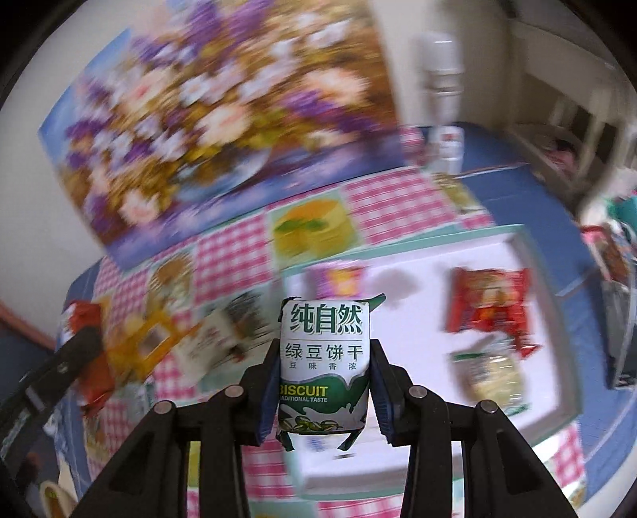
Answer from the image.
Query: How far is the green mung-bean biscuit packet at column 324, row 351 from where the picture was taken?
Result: I'd estimate 0.102 m.
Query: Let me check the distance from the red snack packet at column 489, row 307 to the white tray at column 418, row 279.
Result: Around 0.084 m, point to point.
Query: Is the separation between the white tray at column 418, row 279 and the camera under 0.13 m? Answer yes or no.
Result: no
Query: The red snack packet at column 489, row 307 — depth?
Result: About 0.183 m.
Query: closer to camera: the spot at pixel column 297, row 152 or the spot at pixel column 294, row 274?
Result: The spot at pixel column 294, row 274 is nearer.
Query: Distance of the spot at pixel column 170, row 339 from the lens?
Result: It's about 0.258 m away.
